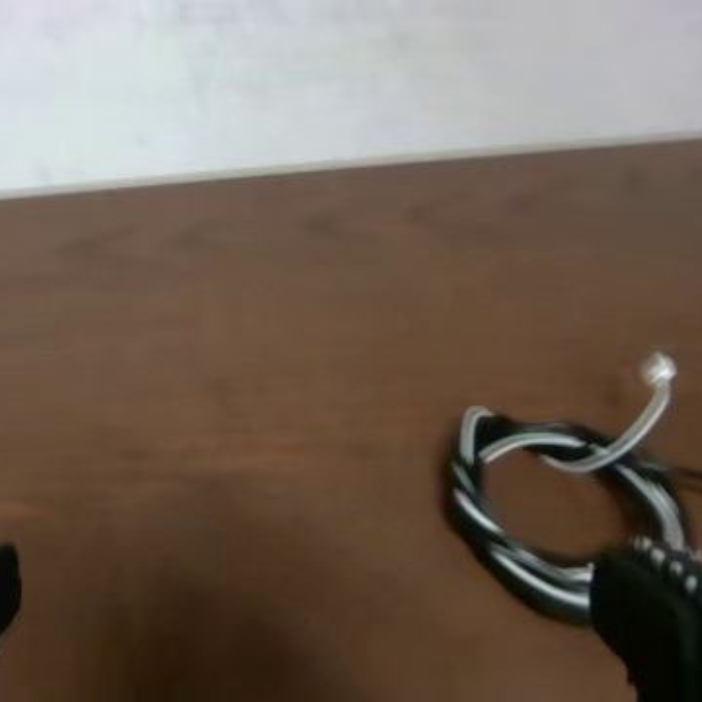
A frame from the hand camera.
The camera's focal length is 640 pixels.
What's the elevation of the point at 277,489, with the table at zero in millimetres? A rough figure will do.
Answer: It's 0 mm up.
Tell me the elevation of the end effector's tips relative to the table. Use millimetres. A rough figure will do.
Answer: I'd estimate 205 mm.
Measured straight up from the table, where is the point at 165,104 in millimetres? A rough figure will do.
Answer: Its height is 72 mm.
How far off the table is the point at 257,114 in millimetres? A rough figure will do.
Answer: Its height is 58 mm.
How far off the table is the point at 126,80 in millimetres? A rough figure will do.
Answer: It's 94 mm up.
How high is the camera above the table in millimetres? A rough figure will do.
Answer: It's 295 mm up.
